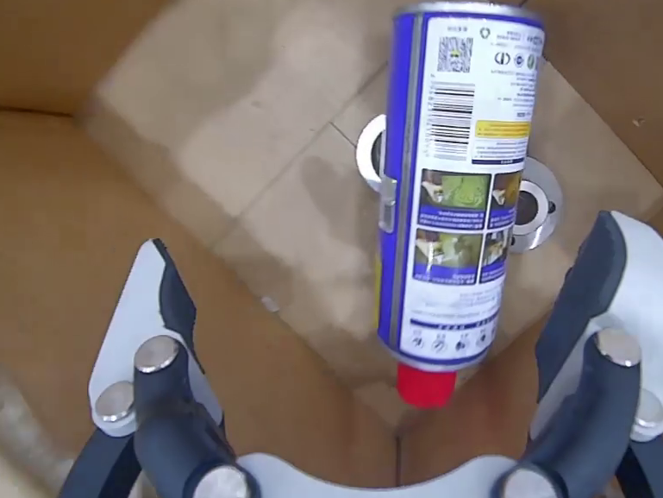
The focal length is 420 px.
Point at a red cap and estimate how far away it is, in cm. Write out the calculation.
Location: (425, 383)
Opposite edges: (396, 384), (452, 392)
Apparent span = sqrt((452 - 396)**2 + (392 - 384)**2) = 57 px
Real span ~ 2.9 cm
Depth = focal length * real span / apparent span = 420 * 2.9 / 57 = 21.4 cm
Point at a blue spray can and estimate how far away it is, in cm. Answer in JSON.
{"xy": [460, 156], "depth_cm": 17.1}
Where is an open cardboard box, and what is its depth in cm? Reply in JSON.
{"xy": [7, 24], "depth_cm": 16.4}
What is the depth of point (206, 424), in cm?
6.9
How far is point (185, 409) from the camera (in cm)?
6.9
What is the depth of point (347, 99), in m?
0.246
